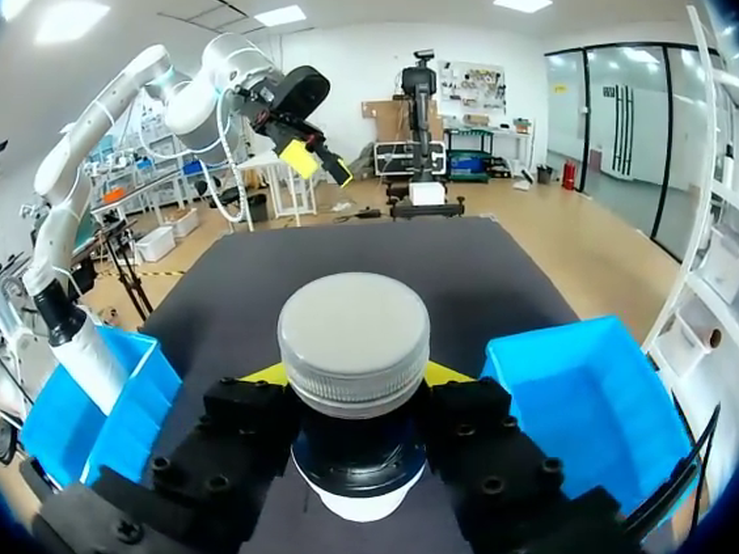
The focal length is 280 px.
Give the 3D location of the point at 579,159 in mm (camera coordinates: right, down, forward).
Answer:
(3133, -1696, 2954)

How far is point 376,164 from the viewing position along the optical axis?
3419 millimetres

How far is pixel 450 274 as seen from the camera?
0.437 m

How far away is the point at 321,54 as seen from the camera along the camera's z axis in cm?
299.3

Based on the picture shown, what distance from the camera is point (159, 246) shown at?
2.095 meters

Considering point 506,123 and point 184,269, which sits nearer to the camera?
point 184,269

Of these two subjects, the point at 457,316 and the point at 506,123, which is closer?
the point at 457,316

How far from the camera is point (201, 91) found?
1.030 feet

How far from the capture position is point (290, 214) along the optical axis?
278.1 cm

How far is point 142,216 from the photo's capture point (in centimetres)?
330.8

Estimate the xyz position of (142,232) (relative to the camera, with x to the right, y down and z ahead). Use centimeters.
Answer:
(-288.6, -51.4, 260.9)

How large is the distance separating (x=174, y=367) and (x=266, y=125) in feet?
1.069

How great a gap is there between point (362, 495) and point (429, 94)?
248.6 cm

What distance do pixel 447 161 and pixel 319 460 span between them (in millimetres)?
3906

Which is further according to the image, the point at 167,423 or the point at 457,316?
the point at 457,316

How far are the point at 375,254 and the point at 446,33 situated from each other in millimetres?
4358

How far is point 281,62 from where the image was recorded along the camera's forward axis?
3013 millimetres
